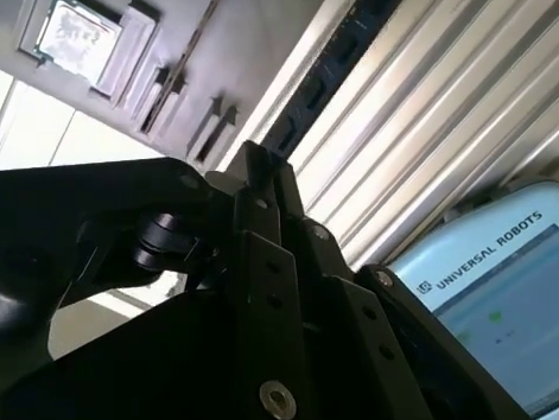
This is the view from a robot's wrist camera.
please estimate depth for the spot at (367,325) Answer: 3.5 inches
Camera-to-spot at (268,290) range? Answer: 3.3 inches
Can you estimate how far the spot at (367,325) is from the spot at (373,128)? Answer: 9.0 inches
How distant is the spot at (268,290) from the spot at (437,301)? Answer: 11.0 inches
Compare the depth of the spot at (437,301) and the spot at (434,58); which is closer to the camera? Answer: the spot at (434,58)
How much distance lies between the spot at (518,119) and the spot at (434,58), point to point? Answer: 2.8 inches
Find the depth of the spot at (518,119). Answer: 12.0 inches
